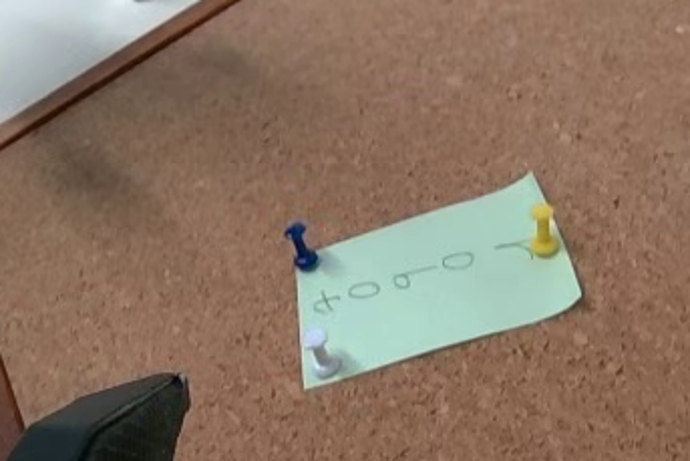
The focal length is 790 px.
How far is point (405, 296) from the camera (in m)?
0.217
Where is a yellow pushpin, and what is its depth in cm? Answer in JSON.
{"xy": [542, 244], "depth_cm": 21.1}
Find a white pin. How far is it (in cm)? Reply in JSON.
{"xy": [328, 363], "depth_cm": 20.8}
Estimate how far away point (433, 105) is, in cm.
26.8
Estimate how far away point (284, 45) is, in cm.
32.7
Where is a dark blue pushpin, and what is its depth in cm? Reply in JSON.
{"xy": [304, 258], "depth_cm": 23.4}
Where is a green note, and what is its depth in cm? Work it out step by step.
Pixel: (431, 282)
Edges: (300, 330), (527, 249)
Span in the image = √((527 - 300)² + (330 - 249)²) = 241 px
Physical span ≈ 6.6 cm
Depth = focal length × physical span / span in the image = 790 × 6.6 / 241 = 21.6 cm
